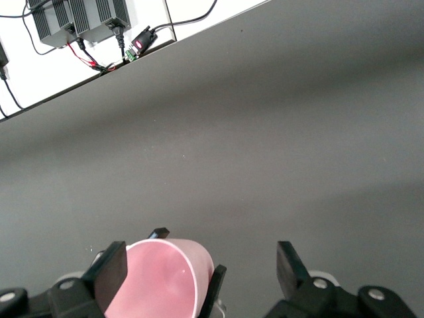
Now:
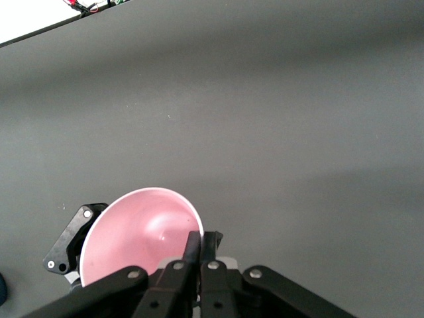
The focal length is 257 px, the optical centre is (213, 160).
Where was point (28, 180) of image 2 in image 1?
[58, 225]
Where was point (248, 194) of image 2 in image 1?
[266, 224]
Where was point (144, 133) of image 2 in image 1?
[162, 173]
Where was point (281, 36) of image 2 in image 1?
[280, 75]
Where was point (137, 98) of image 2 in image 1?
[153, 142]
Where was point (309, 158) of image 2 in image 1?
[321, 185]
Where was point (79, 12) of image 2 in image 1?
[99, 72]
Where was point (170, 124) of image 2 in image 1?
[186, 164]
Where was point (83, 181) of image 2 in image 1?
[108, 222]
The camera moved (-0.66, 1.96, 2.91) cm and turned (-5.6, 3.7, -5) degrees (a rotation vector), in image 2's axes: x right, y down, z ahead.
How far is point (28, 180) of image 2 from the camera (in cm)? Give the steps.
Same point in image 1: (58, 225)
Lens distortion: small
With the camera's turn undone = (58, 225) rotated by (5.6, -3.7, 5) degrees = (33, 186)
Disparity in y = 186 − 180 = 6 px, too small to triangulate
Estimated depth ≈ 68.8 cm
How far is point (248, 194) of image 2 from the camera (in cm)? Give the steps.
Same point in image 1: (266, 224)
Lens distortion: small
With the camera's turn undone = (266, 224) rotated by (5.6, -3.7, 5) degrees = (244, 201)
Disparity in y = 201 − 194 = 7 px, too small to triangulate
Estimated depth ≈ 52.0 cm
